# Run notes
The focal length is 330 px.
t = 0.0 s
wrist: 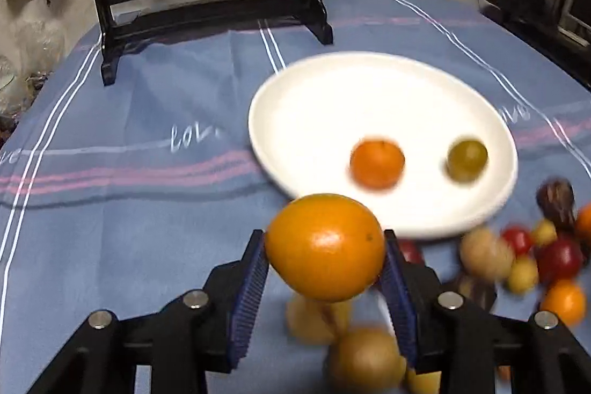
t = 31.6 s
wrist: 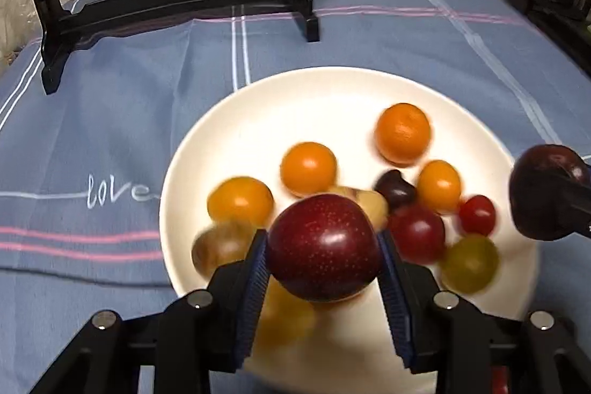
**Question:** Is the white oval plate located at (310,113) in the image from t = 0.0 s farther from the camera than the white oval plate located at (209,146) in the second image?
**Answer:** Yep

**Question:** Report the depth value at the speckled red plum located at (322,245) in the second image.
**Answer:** About 94 mm

